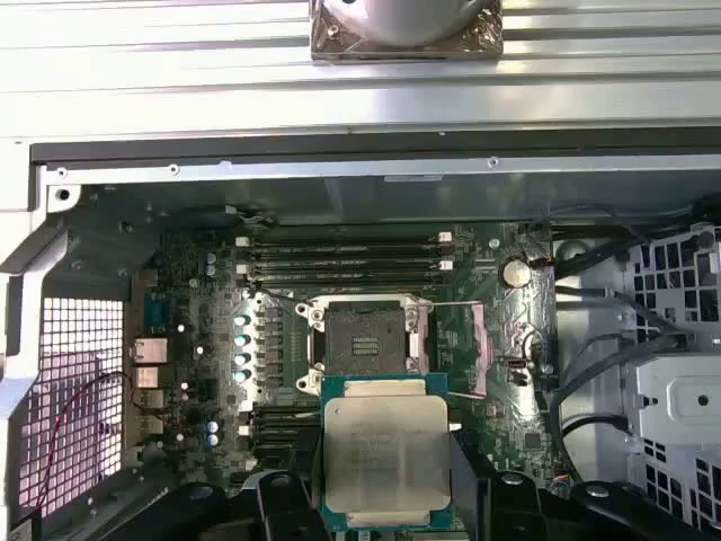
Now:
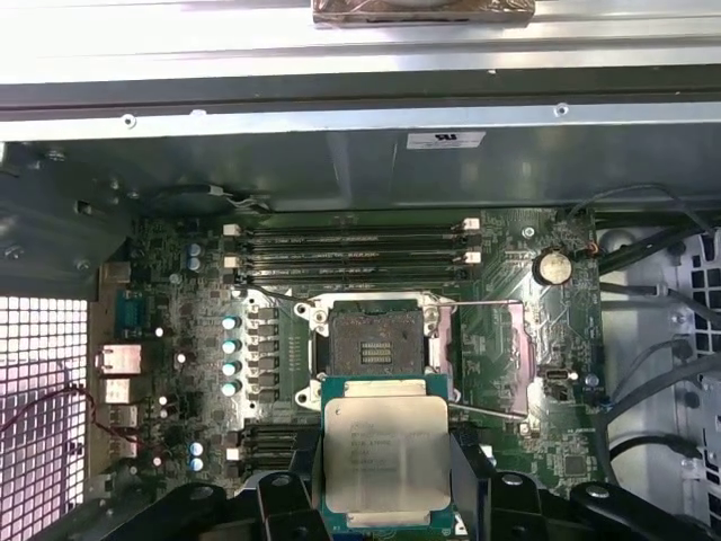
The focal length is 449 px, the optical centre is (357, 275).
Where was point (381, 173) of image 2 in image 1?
[366, 197]
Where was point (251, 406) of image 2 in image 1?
[259, 391]
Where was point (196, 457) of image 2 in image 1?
[212, 433]
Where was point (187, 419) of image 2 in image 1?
[205, 402]
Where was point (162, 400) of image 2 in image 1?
[184, 386]
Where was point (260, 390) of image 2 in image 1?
[267, 377]
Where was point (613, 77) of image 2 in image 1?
[531, 137]
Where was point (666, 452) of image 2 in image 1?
[611, 430]
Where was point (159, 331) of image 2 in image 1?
[181, 327]
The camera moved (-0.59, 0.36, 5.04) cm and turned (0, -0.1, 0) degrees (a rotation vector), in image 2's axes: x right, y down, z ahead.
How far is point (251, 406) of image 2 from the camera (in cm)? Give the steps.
In image 1: (259, 391)
Lens distortion: small
With the camera's turn undone = (259, 391) rotated by (0, 0.1, 0) degrees = (260, 391)
Shift in y = 391 - 406 = -15 px
Pixels from centre = 391 - 275 = 116 px
Depth = (focal length × move down - pixels from centre × move ahead) / shift = (449 × 0.36 - 116 × 5.04) / (-15) = (161.64 - 584.64) / (-15) = -423 / (-15) = 28.2 cm
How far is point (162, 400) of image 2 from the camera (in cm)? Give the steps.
In image 1: (184, 386)
Lens distortion: small
With the camera's turn undone = (184, 386) rotated by (0, 0.1, 0) degrees = (185, 386)
Shift in x = 185 - 162 = 23 px
Pixels from centre = 185 - 357 = -172 px
Depth = (focal length × move right - pixels from centre × move ahead) / shift = (449 × (-0.59) - (-172) × 5.04) / 23 = (-264.91 - (-866.88)) / 23 = 601.97 / 23 = 26.2 cm
